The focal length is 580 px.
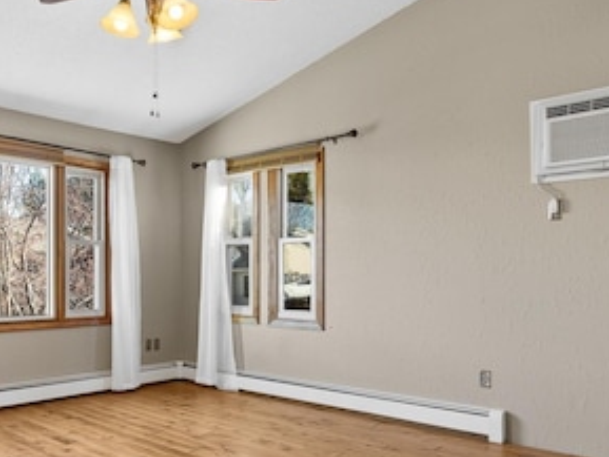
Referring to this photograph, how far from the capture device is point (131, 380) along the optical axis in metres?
5.30

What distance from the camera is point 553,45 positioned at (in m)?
4.12

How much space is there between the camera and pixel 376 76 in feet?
15.9

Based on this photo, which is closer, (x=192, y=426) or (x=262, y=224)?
(x=192, y=426)

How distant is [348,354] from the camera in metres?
4.81

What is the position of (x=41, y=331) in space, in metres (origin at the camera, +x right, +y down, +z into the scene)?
(-2.39, 0.93, 4.82)

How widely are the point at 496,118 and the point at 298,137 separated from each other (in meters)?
1.67

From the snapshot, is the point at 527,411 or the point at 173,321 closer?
the point at 527,411

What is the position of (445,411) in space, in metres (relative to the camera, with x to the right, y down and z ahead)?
(0.96, 1.32, 4.23)

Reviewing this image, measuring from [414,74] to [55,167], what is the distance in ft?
10.4

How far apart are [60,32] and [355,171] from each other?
249 centimetres

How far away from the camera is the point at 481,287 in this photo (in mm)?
4236

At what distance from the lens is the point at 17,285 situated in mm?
5625

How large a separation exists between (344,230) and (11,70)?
2.92m

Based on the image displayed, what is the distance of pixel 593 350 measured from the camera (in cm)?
382

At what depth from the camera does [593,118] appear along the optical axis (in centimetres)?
388

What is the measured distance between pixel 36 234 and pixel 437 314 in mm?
3965

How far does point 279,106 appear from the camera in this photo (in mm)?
5448

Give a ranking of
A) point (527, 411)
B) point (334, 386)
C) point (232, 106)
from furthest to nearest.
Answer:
point (232, 106)
point (334, 386)
point (527, 411)

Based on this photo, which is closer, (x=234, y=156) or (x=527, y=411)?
(x=527, y=411)

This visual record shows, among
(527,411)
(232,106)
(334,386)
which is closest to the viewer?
(527,411)

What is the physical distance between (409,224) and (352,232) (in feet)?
1.62

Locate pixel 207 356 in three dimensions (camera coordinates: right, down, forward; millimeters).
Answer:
(-986, 1286, 5556)
